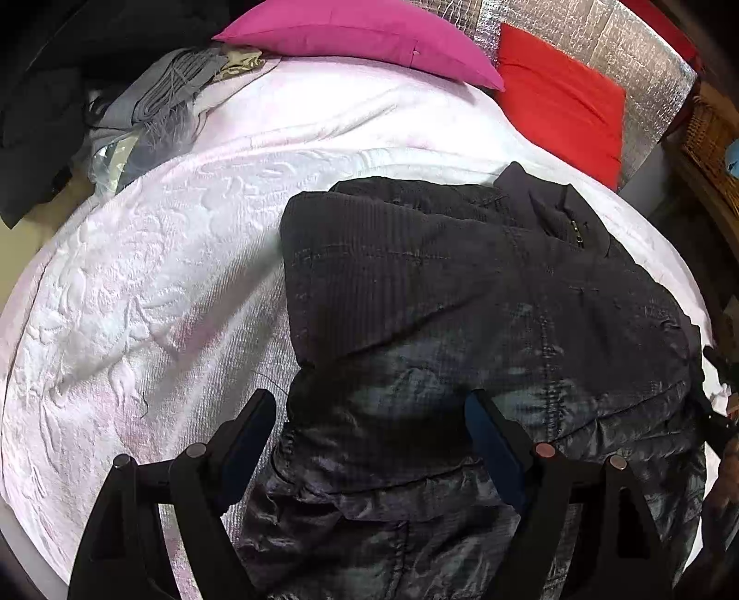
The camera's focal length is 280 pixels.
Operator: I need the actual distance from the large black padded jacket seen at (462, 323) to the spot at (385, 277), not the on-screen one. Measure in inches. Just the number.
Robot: 1.7
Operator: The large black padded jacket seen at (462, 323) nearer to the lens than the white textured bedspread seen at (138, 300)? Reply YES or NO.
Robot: YES
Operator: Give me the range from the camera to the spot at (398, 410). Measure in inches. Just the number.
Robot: 4.4
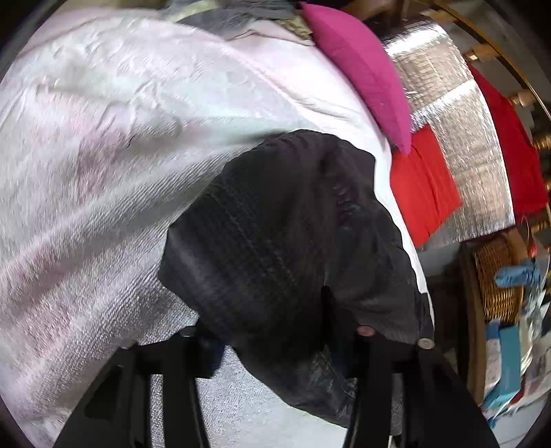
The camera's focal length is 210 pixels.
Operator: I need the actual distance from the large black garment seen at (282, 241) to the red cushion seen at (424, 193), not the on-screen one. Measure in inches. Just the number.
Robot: 32.0
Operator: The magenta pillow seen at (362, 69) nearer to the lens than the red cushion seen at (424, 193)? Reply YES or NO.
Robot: YES
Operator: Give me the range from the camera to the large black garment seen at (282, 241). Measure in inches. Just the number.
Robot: 3.8
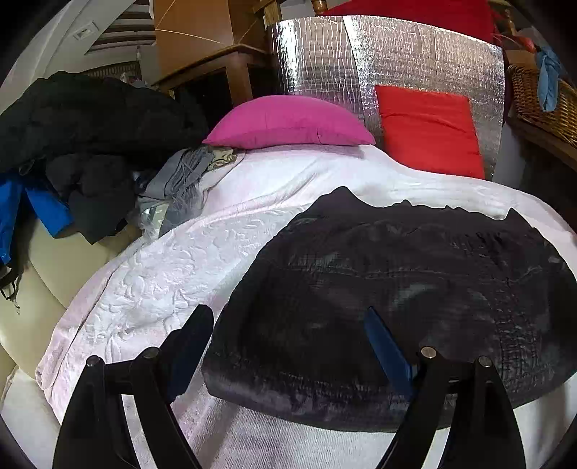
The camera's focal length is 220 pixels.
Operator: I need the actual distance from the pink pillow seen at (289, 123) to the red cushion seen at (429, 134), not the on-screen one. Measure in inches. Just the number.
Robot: 20.2
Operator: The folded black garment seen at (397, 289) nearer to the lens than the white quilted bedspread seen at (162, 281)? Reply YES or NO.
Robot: YES
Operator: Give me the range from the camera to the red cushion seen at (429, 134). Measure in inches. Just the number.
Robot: 22.5
